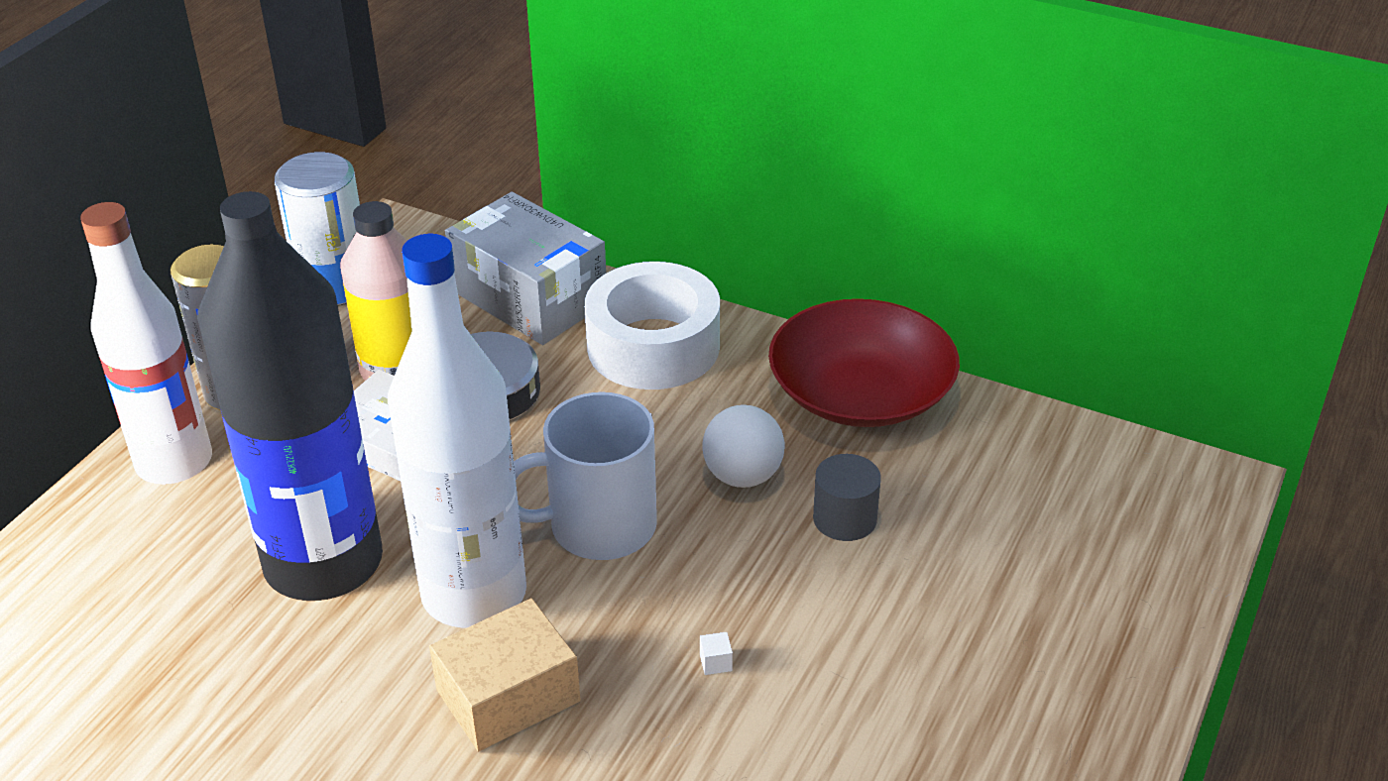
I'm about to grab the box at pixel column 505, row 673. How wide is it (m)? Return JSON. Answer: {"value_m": 0.09}
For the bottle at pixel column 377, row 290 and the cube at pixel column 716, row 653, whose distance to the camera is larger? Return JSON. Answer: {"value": "bottle"}
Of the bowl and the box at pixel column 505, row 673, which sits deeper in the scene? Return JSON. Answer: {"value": "bowl"}
